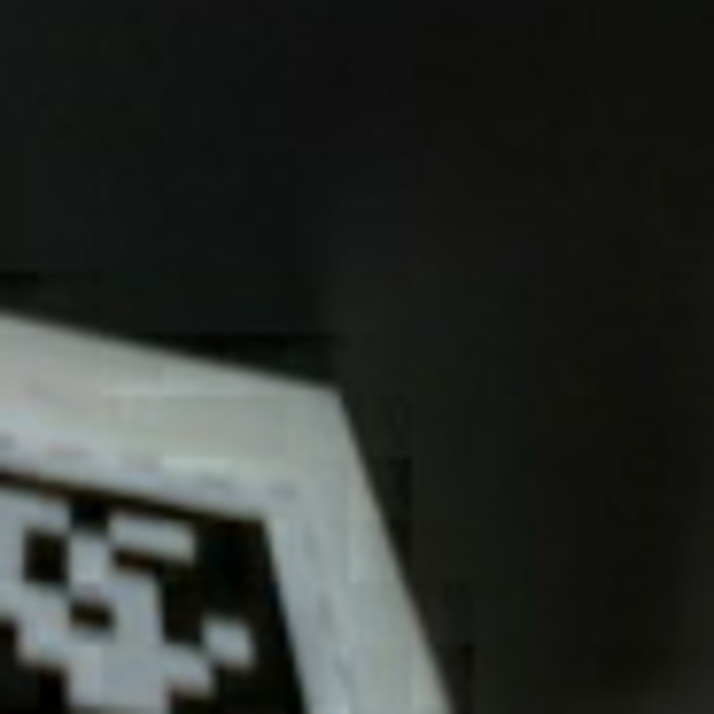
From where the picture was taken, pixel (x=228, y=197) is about 9 cm away.
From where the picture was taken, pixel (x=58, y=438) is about 8 cm away.
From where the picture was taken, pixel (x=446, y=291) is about 10 cm away.
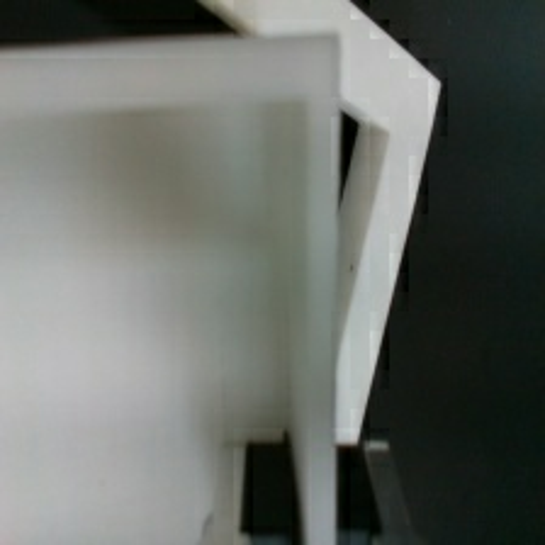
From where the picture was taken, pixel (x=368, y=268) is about 18 cm away.
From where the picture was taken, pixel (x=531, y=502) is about 27 cm away.
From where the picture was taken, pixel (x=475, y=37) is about 20 cm away.
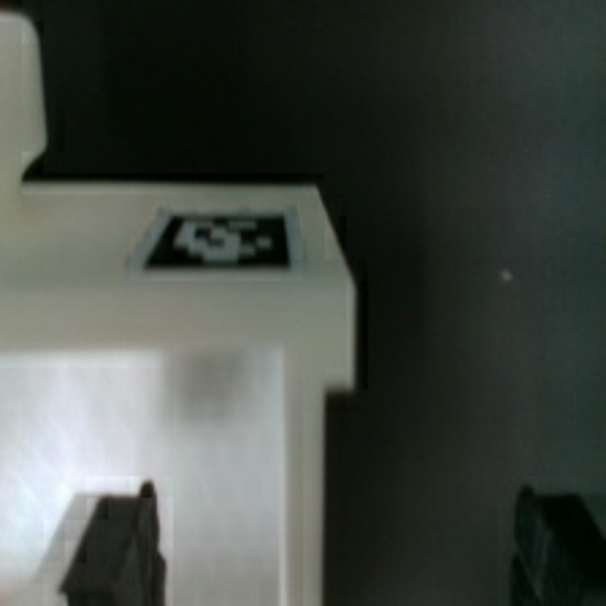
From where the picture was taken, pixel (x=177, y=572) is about 10 cm away.
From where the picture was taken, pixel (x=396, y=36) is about 9 cm away.
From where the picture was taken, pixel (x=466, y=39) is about 9 cm away.
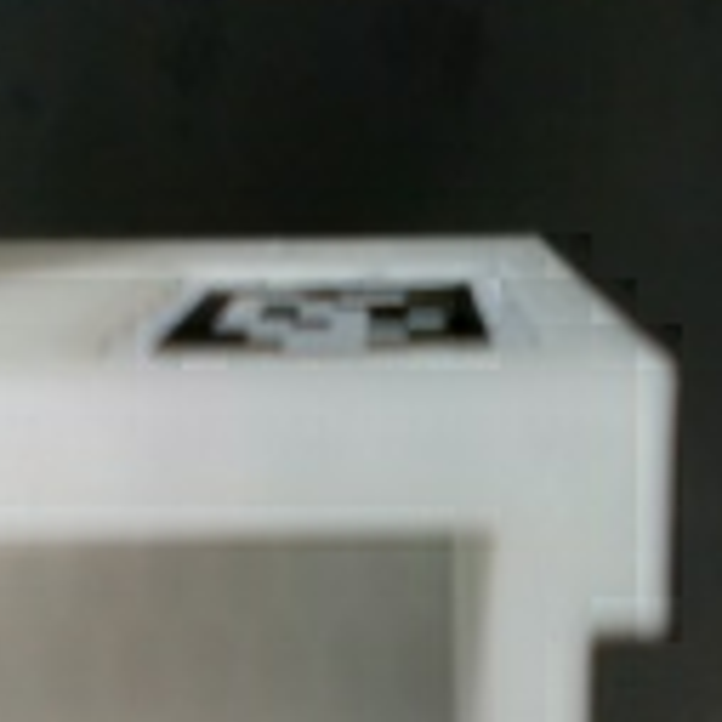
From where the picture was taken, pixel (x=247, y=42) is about 12 cm away.
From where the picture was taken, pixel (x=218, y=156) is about 13 cm away.
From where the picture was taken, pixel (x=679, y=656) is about 13 cm away.
